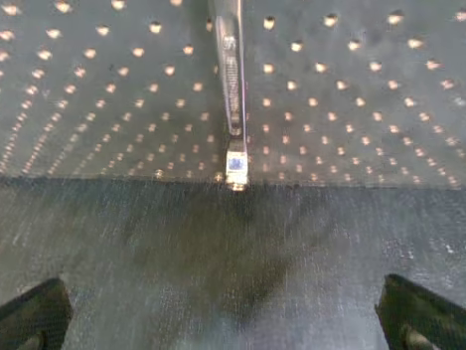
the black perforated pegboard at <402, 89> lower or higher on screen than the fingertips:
higher
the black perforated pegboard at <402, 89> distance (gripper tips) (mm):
148
